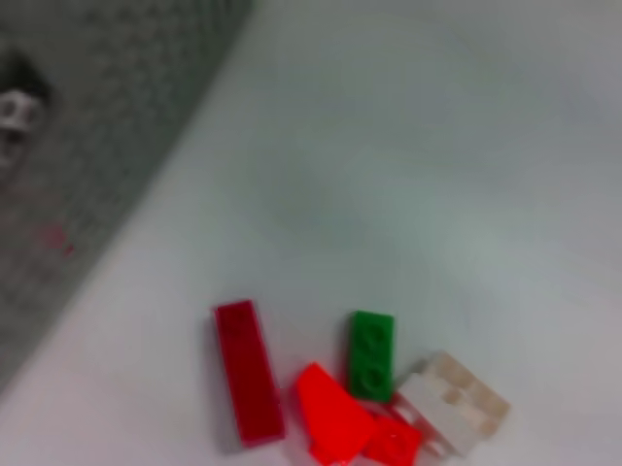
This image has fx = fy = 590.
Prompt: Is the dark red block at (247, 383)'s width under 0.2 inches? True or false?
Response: False

